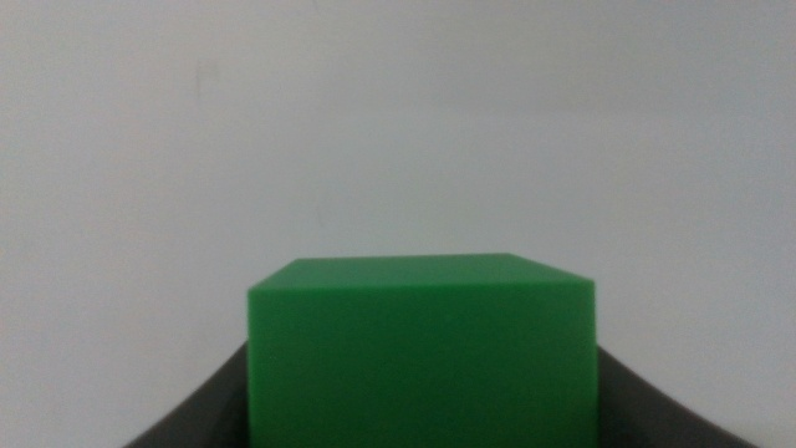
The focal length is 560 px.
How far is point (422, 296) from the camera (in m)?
0.093
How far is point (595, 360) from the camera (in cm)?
9.4
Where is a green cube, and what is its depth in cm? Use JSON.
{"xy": [427, 350], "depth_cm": 9.3}
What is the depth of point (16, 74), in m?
0.223
